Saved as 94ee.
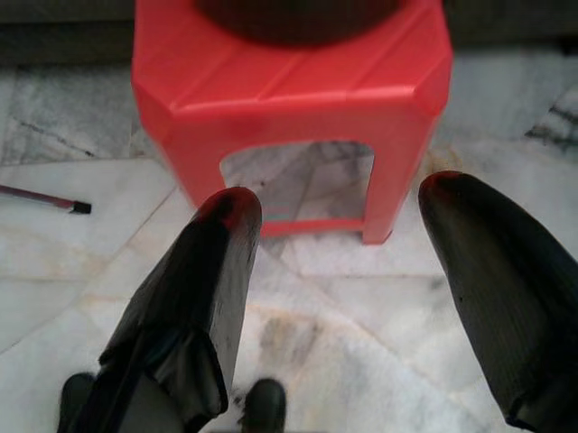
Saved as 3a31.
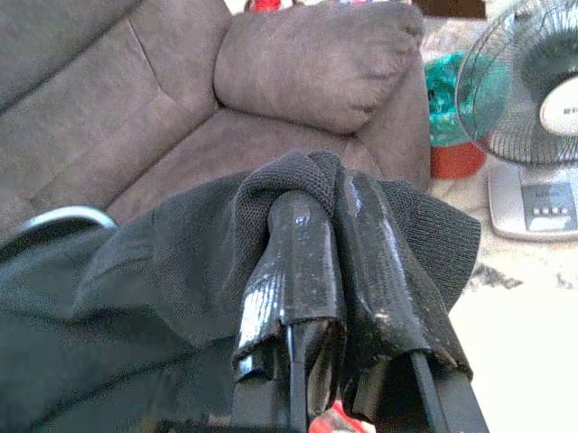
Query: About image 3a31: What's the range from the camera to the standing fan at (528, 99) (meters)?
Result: It's 0.73 meters away.
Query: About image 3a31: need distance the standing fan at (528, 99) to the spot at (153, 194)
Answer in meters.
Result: Roughly 0.82 meters in a straight line.
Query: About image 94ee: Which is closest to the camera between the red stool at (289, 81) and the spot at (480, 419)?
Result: The red stool at (289, 81), it seems.
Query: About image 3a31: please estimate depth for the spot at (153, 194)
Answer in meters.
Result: Depth: 0.84 meters.
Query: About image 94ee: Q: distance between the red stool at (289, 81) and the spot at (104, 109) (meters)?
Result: approx 0.68 meters
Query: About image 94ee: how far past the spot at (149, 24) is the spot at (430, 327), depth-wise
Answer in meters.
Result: Around 0.34 meters deeper.
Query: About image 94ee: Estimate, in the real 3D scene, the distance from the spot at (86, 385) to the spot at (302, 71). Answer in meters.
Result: approx 0.65 meters
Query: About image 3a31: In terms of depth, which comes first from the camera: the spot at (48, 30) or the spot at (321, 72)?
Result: The closer one is the spot at (321, 72).
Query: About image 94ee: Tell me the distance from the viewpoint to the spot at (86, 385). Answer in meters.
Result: 0.63 meters or so.
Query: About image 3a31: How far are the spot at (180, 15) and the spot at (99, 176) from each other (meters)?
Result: 0.46 meters
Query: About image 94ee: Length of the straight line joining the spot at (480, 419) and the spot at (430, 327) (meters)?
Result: I'd say 0.16 meters.
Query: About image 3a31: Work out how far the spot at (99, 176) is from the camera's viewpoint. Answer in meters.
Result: I'd say 0.89 meters.
